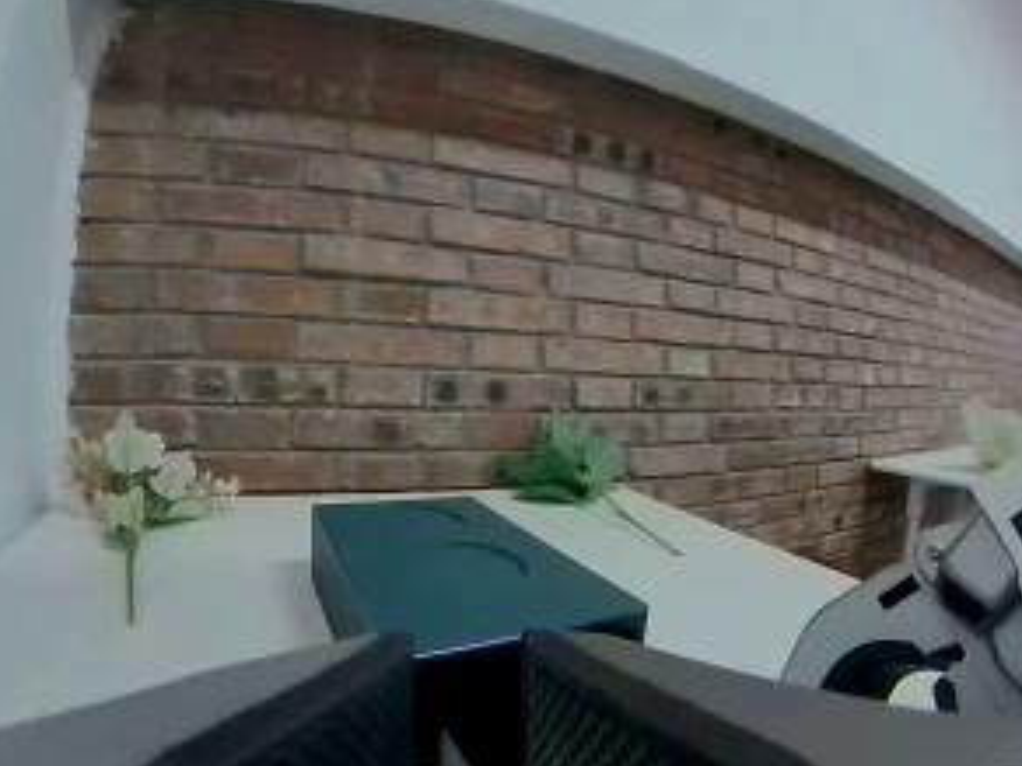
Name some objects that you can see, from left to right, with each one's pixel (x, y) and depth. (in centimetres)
1. white flower: [120, 512], 45.6 cm
2. white flower: [127, 449], 50.3 cm
3. white flower: [173, 480], 52.3 cm
4. green leafy flower: [568, 459], 71.8 cm

